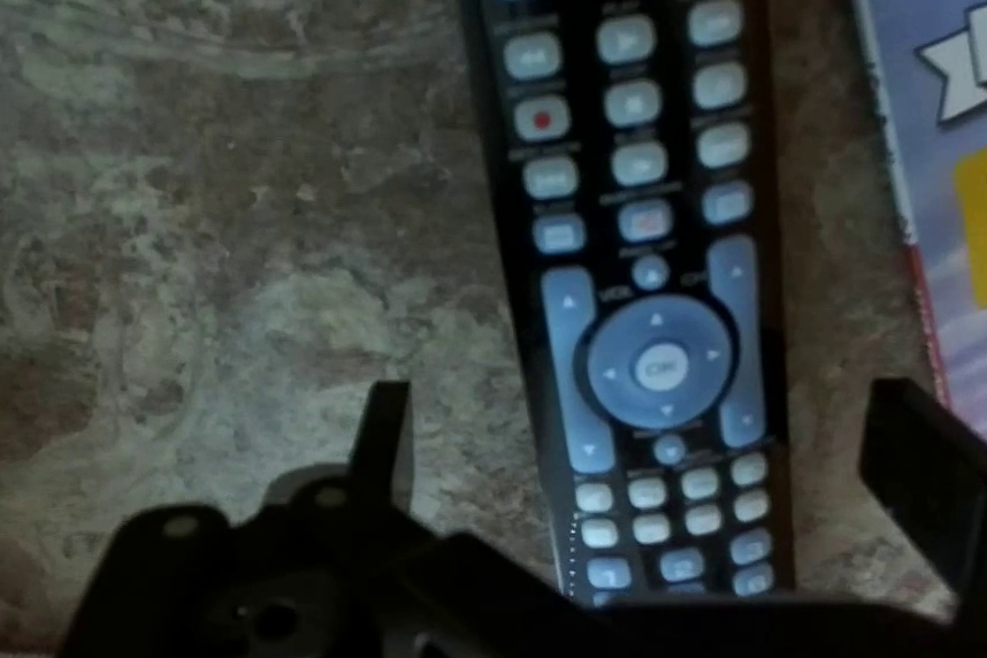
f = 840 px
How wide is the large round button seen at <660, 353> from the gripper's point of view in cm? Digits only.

2.5

